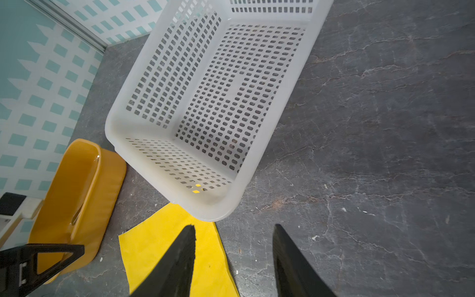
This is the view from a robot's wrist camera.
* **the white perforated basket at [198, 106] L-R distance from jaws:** Left: 6 centimeters
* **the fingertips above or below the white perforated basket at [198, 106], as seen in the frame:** Below
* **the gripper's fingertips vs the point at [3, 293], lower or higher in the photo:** Higher
